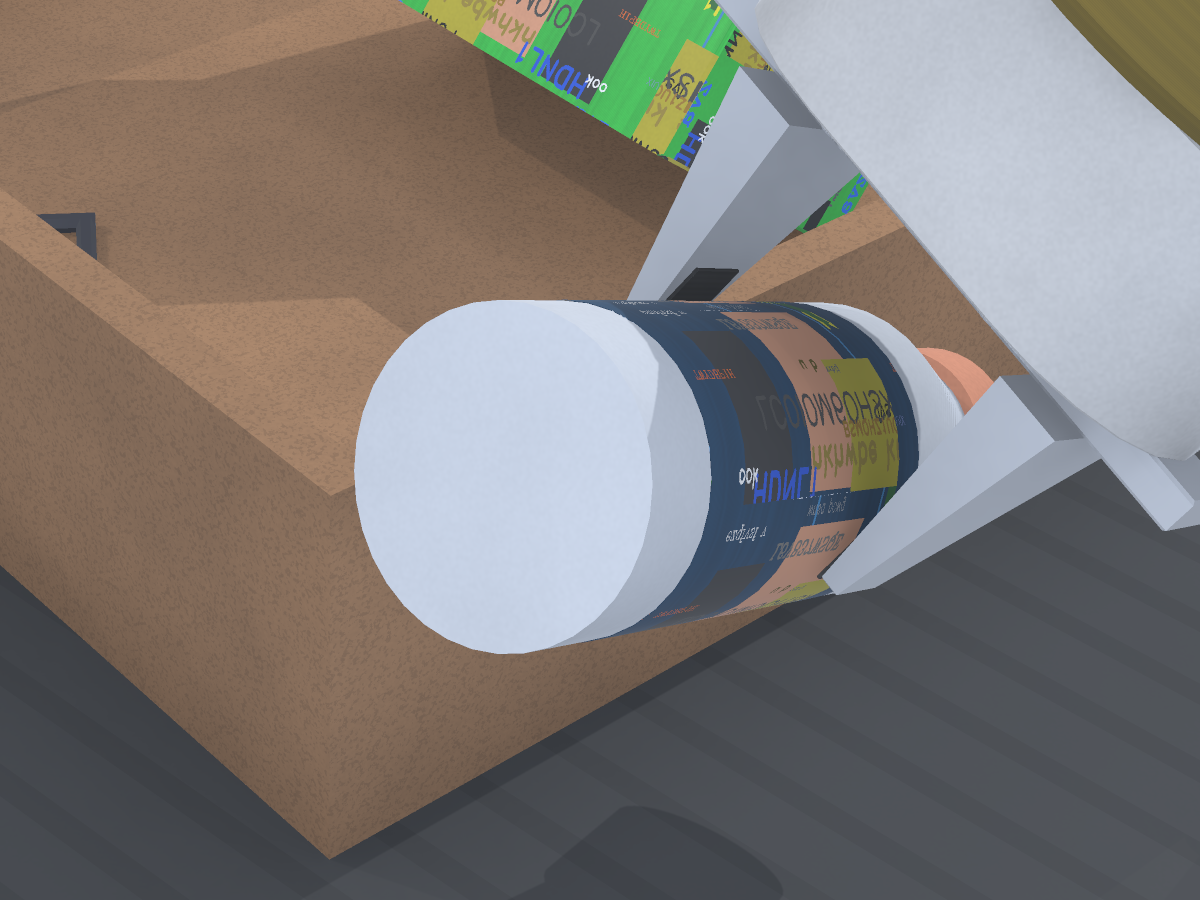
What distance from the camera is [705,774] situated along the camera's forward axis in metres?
0.483

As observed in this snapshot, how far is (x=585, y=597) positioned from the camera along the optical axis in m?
0.348

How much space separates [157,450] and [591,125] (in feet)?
0.743

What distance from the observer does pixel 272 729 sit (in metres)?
0.459

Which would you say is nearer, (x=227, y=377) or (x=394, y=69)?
(x=227, y=377)

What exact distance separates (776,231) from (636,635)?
10.3cm

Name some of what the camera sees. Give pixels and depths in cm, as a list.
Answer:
- bottle (637, 459): 34.4 cm

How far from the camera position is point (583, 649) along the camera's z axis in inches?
19.02

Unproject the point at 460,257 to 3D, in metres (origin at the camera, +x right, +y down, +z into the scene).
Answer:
(-0.030, -0.041, 0.606)

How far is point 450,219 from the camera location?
0.618m

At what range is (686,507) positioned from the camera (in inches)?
13.81

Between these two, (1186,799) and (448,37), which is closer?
(1186,799)

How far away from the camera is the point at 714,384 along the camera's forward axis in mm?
362

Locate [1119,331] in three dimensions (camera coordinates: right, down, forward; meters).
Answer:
(0.066, -0.015, 0.357)

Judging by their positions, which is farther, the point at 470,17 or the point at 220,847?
the point at 470,17

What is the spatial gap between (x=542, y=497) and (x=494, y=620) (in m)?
0.017

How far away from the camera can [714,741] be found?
49.0cm

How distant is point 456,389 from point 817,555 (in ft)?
0.209
